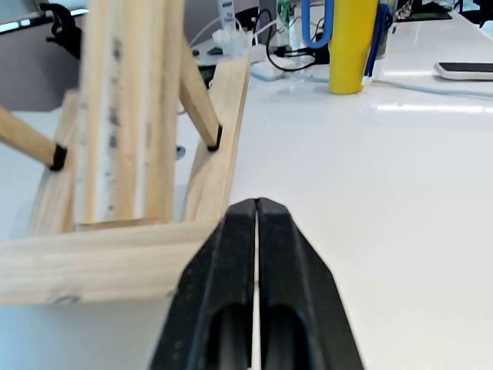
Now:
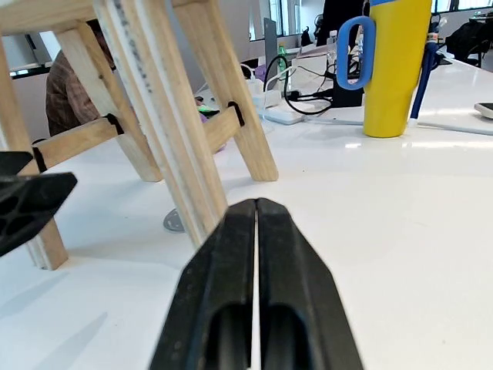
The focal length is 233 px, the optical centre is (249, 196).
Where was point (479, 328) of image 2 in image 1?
[332, 216]
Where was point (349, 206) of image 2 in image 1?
[288, 148]
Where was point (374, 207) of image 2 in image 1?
[306, 148]
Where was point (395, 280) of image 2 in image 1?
[295, 192]
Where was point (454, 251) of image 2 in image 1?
[343, 176]
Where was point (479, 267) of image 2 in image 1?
[354, 185]
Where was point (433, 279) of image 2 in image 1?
[319, 191]
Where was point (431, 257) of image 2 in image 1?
[326, 179]
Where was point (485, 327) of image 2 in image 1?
[336, 216]
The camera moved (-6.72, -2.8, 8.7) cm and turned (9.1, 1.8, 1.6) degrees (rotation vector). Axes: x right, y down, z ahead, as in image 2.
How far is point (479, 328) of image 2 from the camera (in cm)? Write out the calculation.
In image 1: (332, 216)
Lens distortion: too large to triangulate
Depth ≈ 14.2 cm
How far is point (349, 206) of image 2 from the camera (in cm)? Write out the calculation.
In image 1: (288, 148)
Lens distortion: small
Without the rotation = (288, 148) rotated by (-9.1, -1.8, -1.6) degrees = (279, 185)
Shift in x = 279 − 349 = -70 px
Pixels from centre = 279 − 249 = 30 px
Depth = (focal length × move right − pixels from centre × move ahead) ÷ shift = (233 × (-6.72) − 30 × 8.7) ÷ (-70) = (-1565.76 − 261) ÷ (-70) = -1826.76 ÷ (-70) = 26.1 cm
